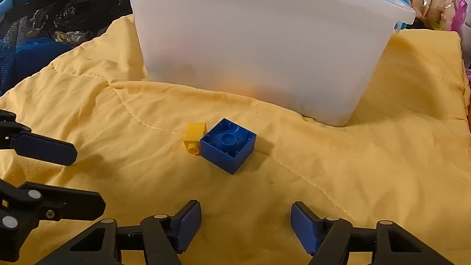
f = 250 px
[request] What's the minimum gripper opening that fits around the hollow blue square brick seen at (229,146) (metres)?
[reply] Around 0.034 m
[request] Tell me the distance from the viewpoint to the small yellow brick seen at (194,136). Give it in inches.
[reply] Around 7.1 in
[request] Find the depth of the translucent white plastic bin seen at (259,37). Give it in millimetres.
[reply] Around 181 mm
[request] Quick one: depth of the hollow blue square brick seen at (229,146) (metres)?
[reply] Around 0.170 m
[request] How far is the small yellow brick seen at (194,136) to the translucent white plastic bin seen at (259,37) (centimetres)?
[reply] Around 9.3 cm
